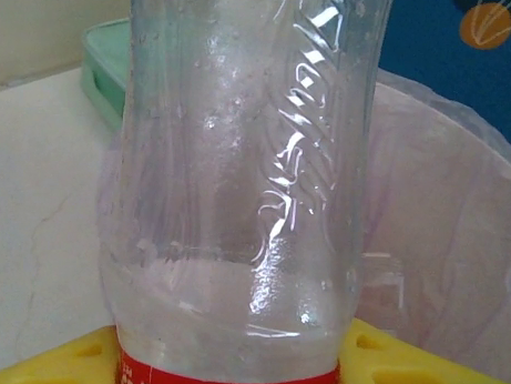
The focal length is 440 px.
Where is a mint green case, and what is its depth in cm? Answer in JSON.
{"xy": [102, 67], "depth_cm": 59.2}
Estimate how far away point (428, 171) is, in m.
0.33
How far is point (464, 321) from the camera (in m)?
0.30
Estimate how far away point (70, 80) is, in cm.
68.4
